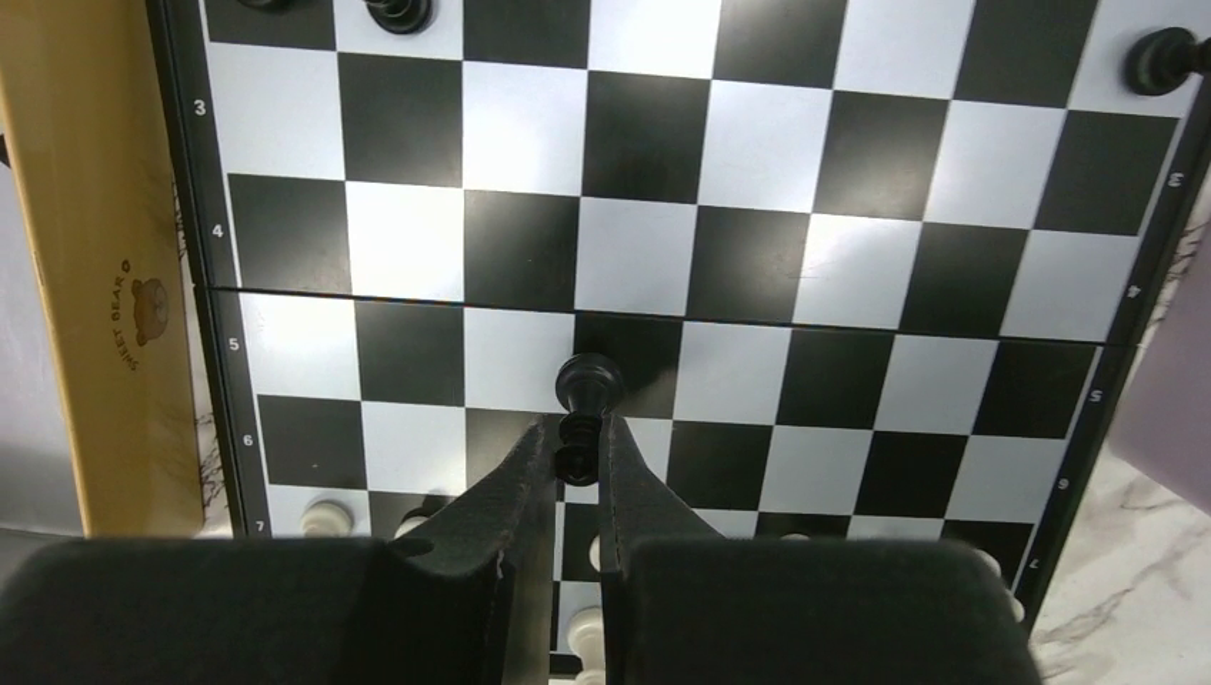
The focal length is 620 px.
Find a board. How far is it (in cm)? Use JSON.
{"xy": [826, 203], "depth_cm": 16.8}
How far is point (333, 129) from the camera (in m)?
0.160
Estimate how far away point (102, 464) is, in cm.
16.2
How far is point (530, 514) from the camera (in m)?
0.088
